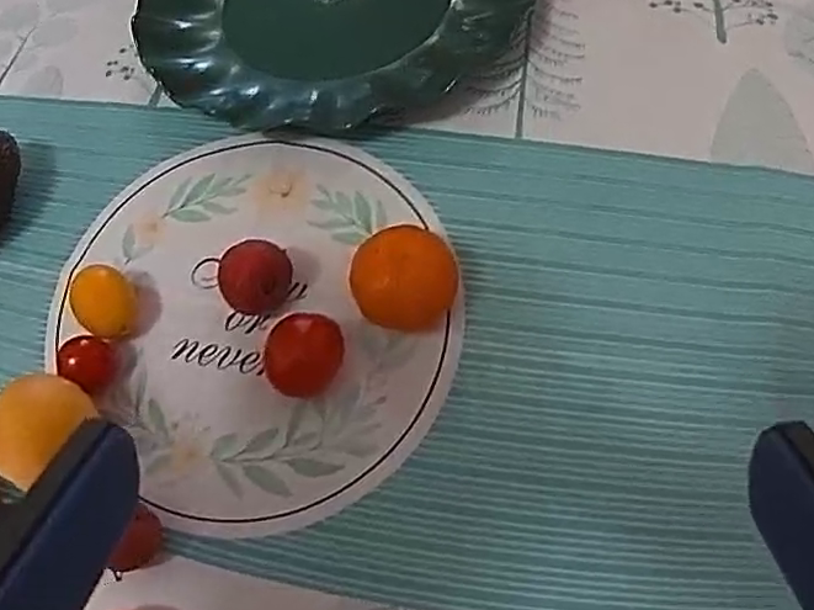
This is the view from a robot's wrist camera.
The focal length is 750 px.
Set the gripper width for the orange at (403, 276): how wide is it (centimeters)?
4.6 cm

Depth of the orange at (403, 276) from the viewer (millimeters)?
The depth is 307 mm.

